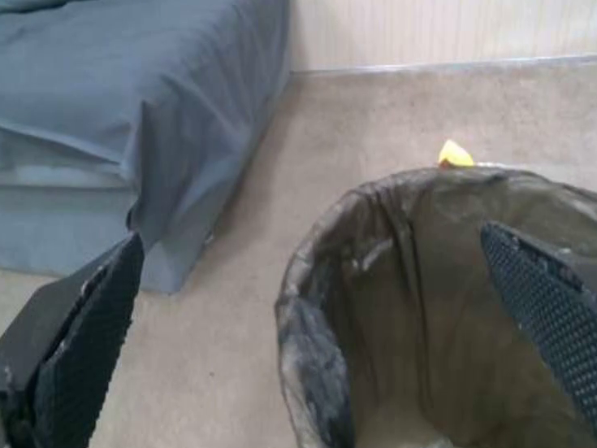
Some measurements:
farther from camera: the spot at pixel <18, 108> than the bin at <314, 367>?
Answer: yes
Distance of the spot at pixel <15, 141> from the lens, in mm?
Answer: ~546 mm
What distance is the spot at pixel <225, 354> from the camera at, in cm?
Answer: ~59.3 cm
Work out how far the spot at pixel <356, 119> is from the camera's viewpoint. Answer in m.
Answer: ~1.032 m
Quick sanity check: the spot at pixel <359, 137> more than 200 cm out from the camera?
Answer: no
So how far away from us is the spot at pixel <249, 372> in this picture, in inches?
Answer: ~22.3 in
